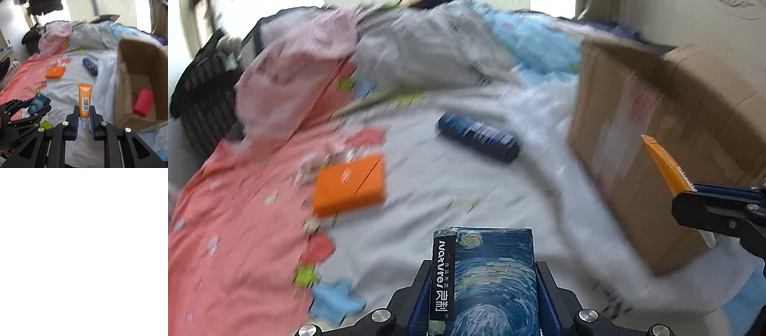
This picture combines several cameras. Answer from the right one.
[request] Give me the range from the camera to the dark blue bottle at (x=479, y=137).
[reply] About 33.7 centimeters from the camera.
[request] Estimate depth: the bed at (x=419, y=185).
[reply] It's about 31.3 centimeters away.
[request] In this picture, how far from the camera is the tube at (x=663, y=164)?
[reply] It's roughly 11.1 centimeters from the lens.
[request] Looking at the dark blue bottle at (x=479, y=137), how wide is it?
[reply] It measures about 4.1 centimeters.
[request] Which has the larger distance to the camera, the orange box at (x=348, y=189) or the swirling night-sky painting at (x=490, y=300)?
[reply] Looks like the orange box.
